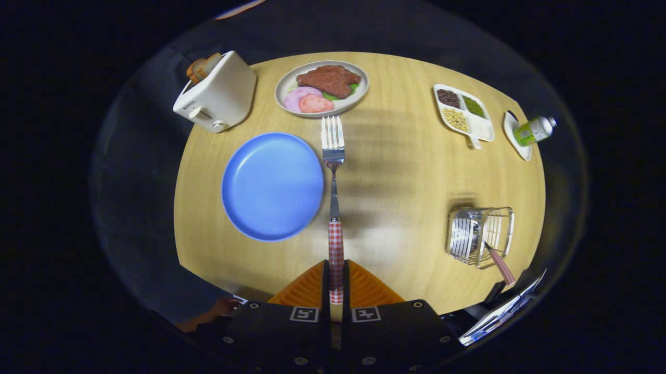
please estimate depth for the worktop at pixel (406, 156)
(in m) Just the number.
0.278
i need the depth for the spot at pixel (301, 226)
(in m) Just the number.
0.267
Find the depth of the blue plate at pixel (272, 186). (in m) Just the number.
0.295
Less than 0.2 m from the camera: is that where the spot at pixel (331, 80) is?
no
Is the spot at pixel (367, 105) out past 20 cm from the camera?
yes
